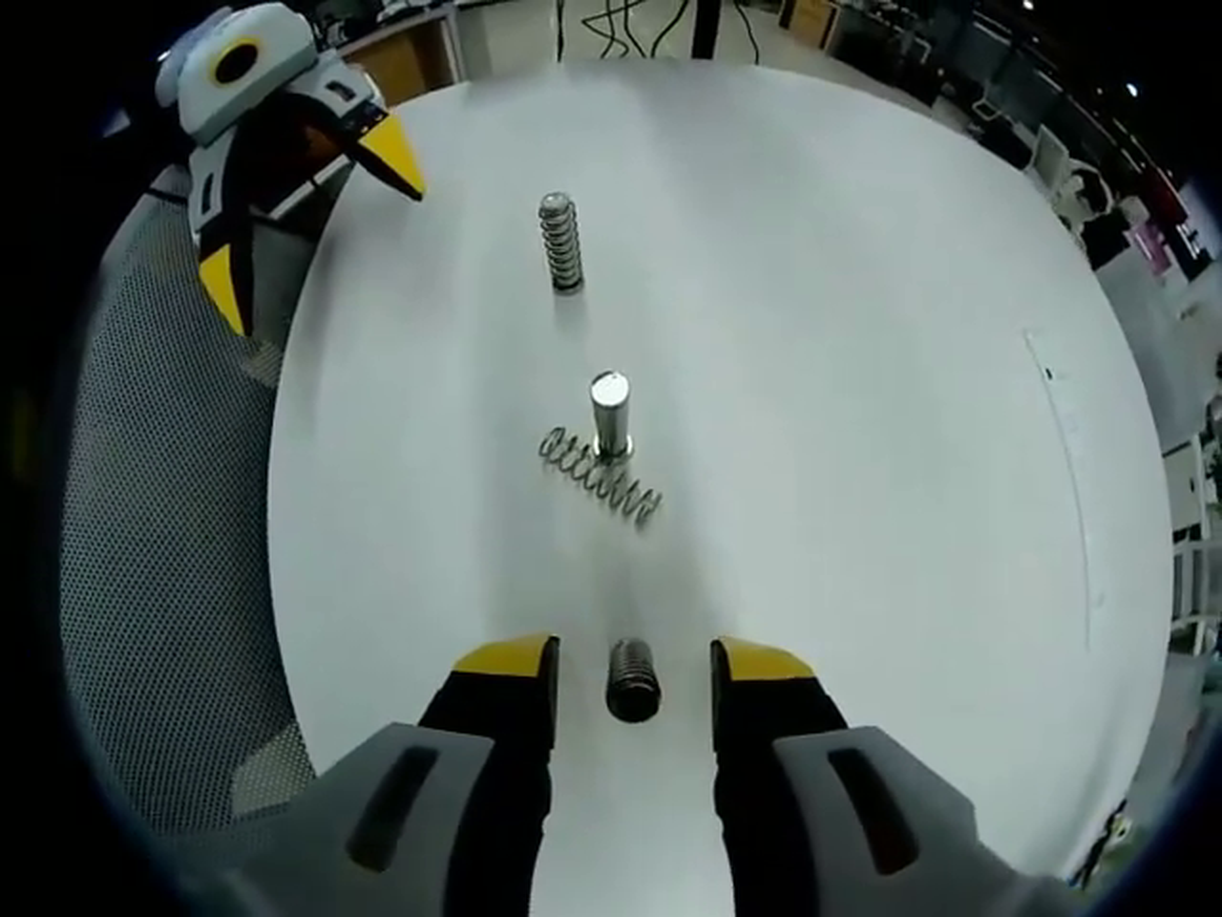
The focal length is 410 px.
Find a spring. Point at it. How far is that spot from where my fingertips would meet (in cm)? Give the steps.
Where the fingertips would meet: at (638, 650), depth ≈ 12.5 cm
Spring: at (604, 478), depth ≈ 16.8 cm
Forward = object depth − fingertip depth = 16.8 − 12.5 = 4.3 cm
Right of the fingertips ≈ -1.3 cm
Down from the fingertips ≈ -5.6 cm
Straight-line distance = √(forward² + right² + down²) = √(4.3² + (-1.3)² + (-5.6)²) = 7.2 cm
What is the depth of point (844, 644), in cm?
15.1
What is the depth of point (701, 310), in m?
0.192
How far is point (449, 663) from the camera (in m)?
0.146
